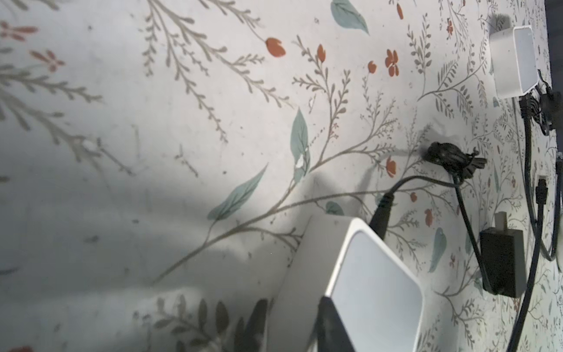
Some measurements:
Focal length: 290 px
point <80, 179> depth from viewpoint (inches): 3.0
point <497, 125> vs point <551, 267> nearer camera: point <497, 125>
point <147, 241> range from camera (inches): 3.5
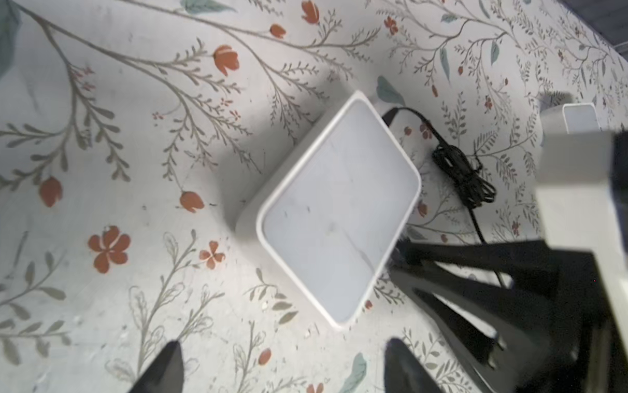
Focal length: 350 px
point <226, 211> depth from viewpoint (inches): 6.9
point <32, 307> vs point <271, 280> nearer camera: point <32, 307>
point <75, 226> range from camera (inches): 5.3
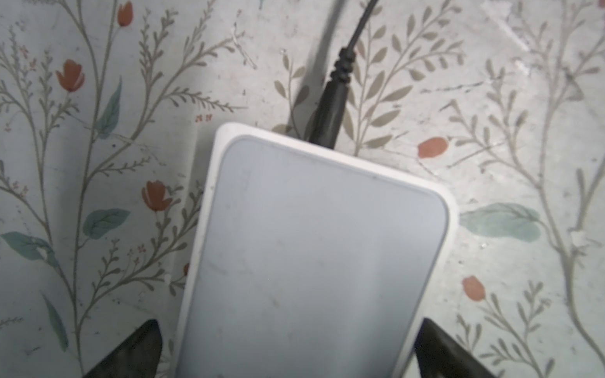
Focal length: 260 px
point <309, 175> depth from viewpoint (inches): 2.8
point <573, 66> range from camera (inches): 3.3
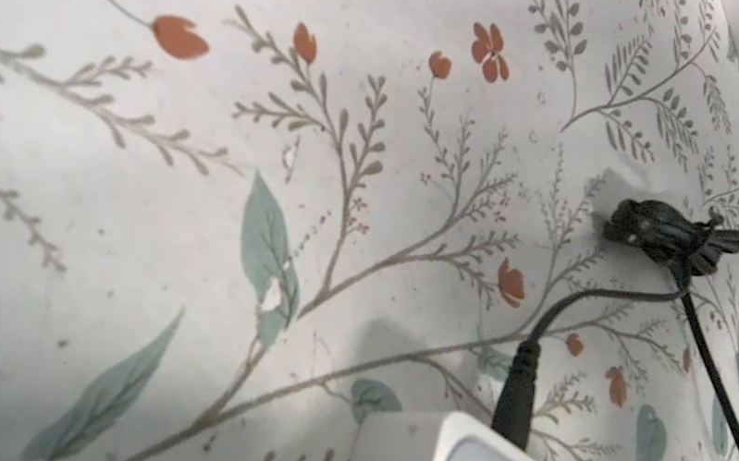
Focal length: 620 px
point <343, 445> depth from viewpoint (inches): 4.6
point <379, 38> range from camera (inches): 5.7
